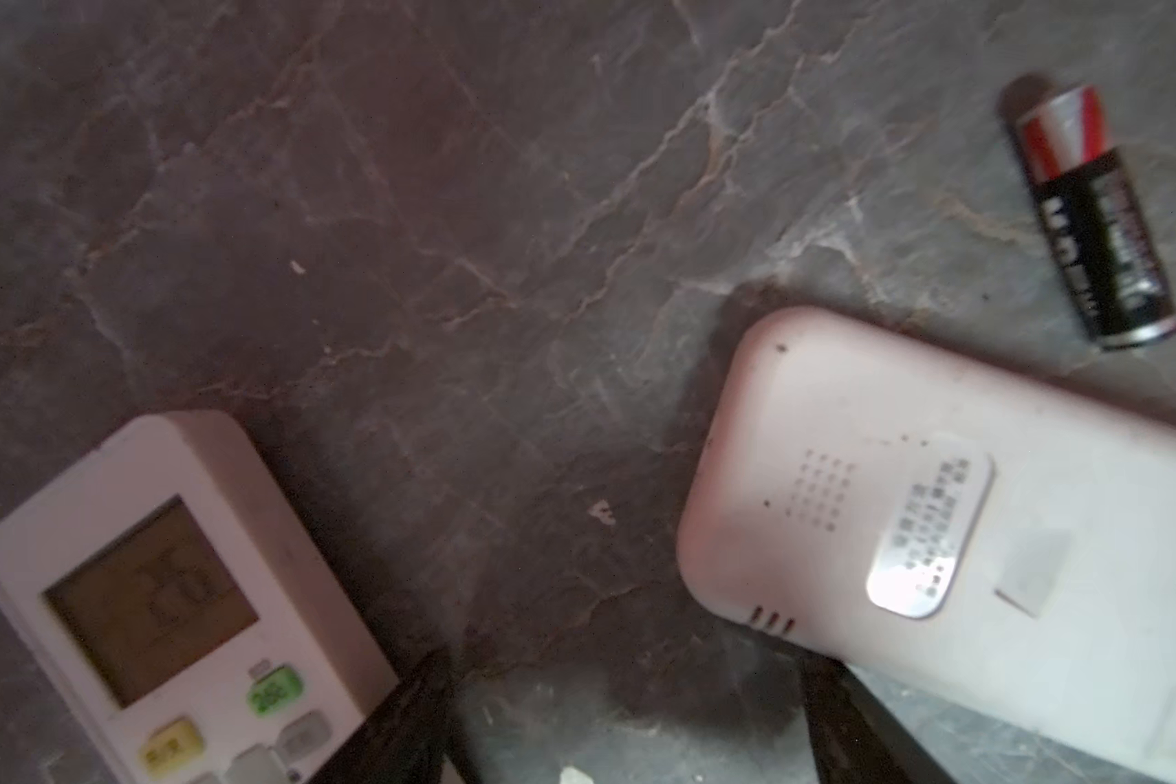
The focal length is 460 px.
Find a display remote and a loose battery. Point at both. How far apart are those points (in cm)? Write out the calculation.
Display remote: pixel (150, 607), depth ≈ 9.0 cm
Loose battery: pixel (1093, 214), depth ≈ 7.8 cm
Difference in the image plane ≈ 18.4 cm
Depth difference = 9.0 - 7.8 = 1.2 cm
Straight-line distance = sqrt(difference in the image plane^2 + depth difference^2) = sqrt(18.4^2 + 1.2^2) = 18.4 cm
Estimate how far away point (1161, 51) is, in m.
0.081
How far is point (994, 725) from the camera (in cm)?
9.6
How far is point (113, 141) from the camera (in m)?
0.098
